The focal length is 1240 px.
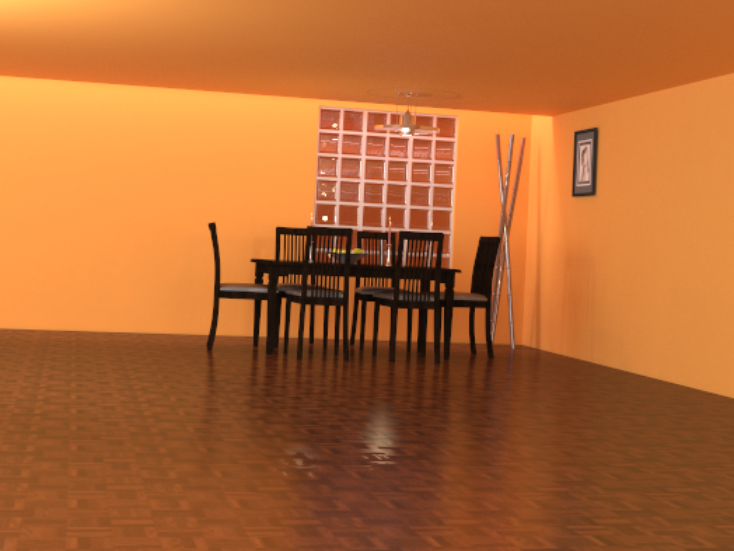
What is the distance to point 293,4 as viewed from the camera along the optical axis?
207 inches

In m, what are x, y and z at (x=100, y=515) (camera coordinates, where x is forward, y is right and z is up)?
(3.13, -0.66, -0.59)

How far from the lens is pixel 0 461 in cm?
376

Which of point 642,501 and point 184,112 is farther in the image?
point 184,112

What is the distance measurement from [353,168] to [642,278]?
2541 mm

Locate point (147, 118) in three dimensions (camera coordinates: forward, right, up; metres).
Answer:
(8.86, -1.58, 1.13)

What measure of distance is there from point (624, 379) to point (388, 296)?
4.94ft

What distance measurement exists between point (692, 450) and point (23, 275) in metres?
5.45

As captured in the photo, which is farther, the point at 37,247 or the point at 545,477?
the point at 37,247

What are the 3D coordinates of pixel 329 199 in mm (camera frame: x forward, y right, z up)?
(9198, -276, 563)

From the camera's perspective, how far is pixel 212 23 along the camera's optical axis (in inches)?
228

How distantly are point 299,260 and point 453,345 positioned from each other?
137 cm

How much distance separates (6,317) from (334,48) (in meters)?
3.60

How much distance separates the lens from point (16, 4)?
5553 mm

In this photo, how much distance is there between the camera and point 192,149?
8.94m

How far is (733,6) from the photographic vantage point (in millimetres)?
4873

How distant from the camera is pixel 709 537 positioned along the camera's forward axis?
3231 millimetres

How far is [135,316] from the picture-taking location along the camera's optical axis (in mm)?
8890

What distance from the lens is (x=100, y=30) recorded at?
6.15 meters

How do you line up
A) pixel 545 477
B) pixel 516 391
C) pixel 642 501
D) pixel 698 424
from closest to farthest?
1. pixel 642 501
2. pixel 545 477
3. pixel 698 424
4. pixel 516 391

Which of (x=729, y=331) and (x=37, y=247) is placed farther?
(x=37, y=247)

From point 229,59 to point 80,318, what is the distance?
2692 millimetres

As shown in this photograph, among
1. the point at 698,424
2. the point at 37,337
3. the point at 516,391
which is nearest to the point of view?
the point at 698,424
